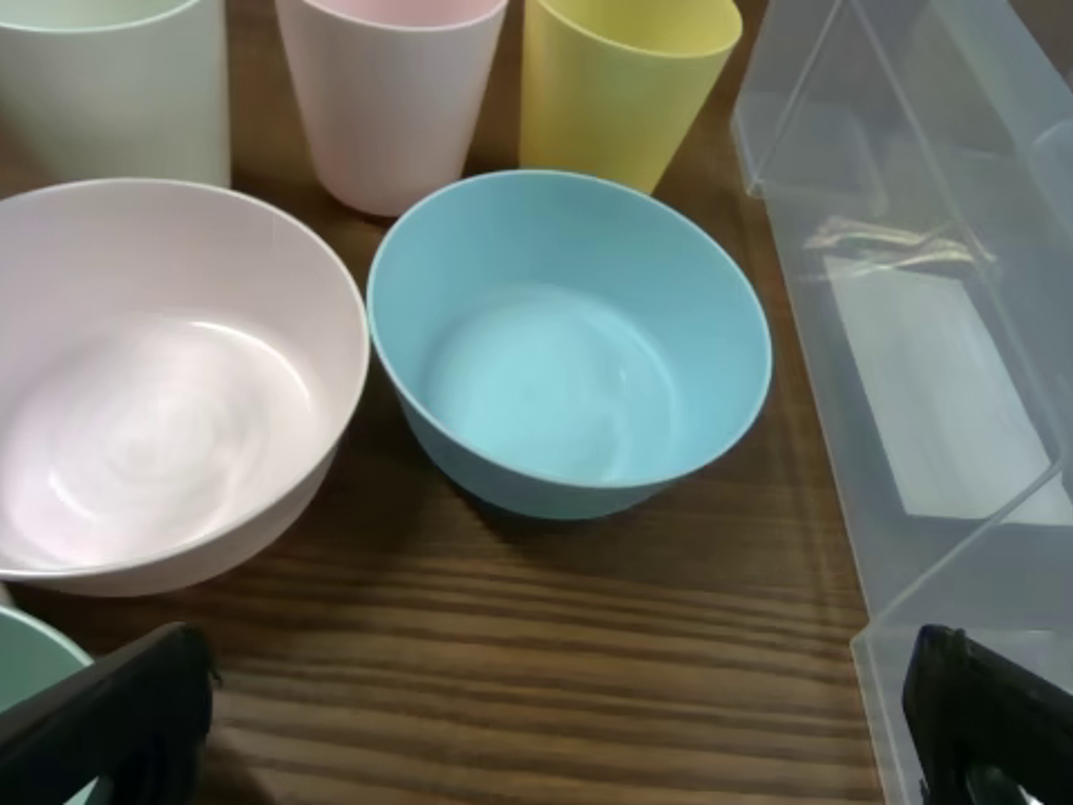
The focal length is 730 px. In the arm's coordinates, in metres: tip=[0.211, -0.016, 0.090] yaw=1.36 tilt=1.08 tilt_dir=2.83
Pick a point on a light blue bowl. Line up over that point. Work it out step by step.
Light blue bowl: at (568, 320)
Going straight down, the gripper lands at: (473, 778)
Offset right in the picture ≈ 0.023 m
Offset up in the picture ≈ 0.152 m
Picture right, in the arm's axes = (cos(yaw), sin(yaw)) = (cos(1.36), sin(1.36)) = (0.209, 0.978)
Picture up, in the arm's axes = (-sin(yaw), cos(yaw)) = (-0.978, 0.209)
Move = offset right · picture right + offset up · picture up = 0.023 · (0.209, 0.978) + 0.152 · (-0.978, 0.209) = (-0.144, 0.054) m
New position = tip + move = (0.211, -0.016) + (-0.144, 0.054) = (0.067, 0.038) m
Distance to move = √((-0.144)² + 0.054²) = 0.154 m
Already lined up (within 0.02 m)? 0.154 ≥ 0.02, so no
